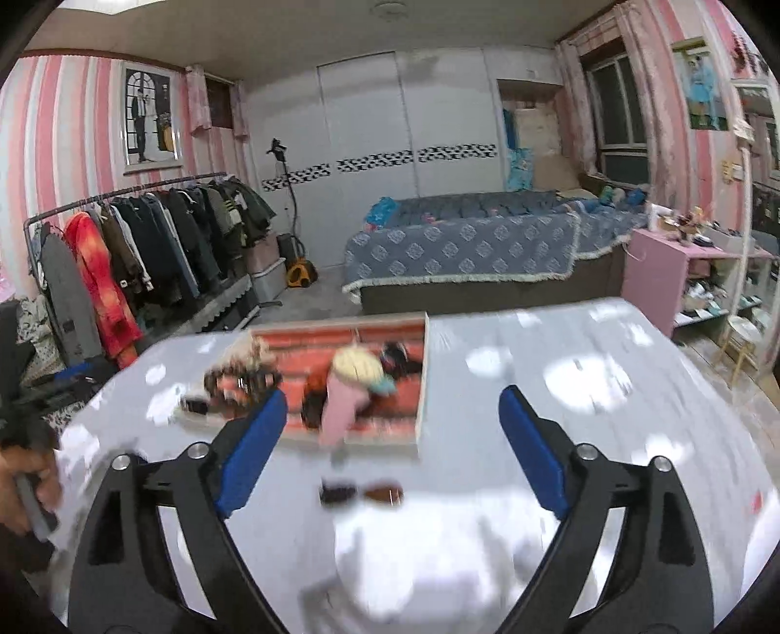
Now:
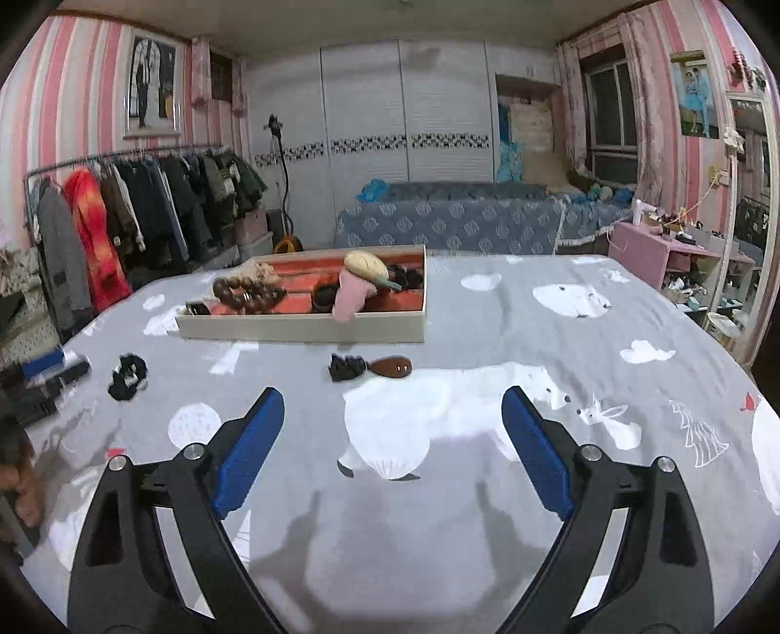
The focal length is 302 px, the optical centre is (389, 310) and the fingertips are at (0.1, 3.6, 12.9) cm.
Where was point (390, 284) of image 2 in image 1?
[384, 385]
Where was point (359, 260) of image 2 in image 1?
[347, 367]
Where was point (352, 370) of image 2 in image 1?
[342, 499]
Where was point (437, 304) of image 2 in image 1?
[438, 399]
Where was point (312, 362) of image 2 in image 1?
[305, 478]
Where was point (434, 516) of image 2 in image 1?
out of view
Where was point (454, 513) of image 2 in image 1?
out of view
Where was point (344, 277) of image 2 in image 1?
[332, 386]
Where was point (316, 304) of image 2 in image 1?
[305, 414]
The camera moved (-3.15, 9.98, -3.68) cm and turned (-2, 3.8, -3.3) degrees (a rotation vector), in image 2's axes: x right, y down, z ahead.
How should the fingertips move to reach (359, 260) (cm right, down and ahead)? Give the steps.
In image 1: (347, 367)
Lens distortion: small
Corrected for the turn = (347, 367) rotated by (2, -3.8, 3.3) degrees = (324, 354)
Disparity in y = 354 - 260 = 94 px
Pixels from centre = 354 - 310 = 44 px
Depth = (focal length * move down - pixels from centre * move ahead) / disparity = (302 * 9.98 - 44 * (-3.68)) / 94 = (3013.96 - (-161.92)) / 94 = 3175.88 / 94 = 33.8 cm
Right of the camera ~ -3.5 cm
Down from the camera ~ -5.7 cm
From the fingertips = (right, down, depth) - fingertips = (-3.5, -5.7, 33.8) - (0.1, 3.6, 12.9) = (-3.6, -9.3, 20.9) cm
If I closed now, would that point be between the fingertips? no
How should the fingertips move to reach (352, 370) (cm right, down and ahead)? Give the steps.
In image 1: (342, 499)
Lens distortion: too large to triangulate
Depth ~ 25.9 cm
Right of the camera ~ -3.3 cm
Down from the camera ~ 5.3 cm
From the fingertips = (right, down, depth) - fingertips = (-3.3, 5.3, 25.9) - (0.1, 3.6, 12.9) = (-3.4, 1.7, 13.0) cm
If I closed now, would that point be between the fingertips? no
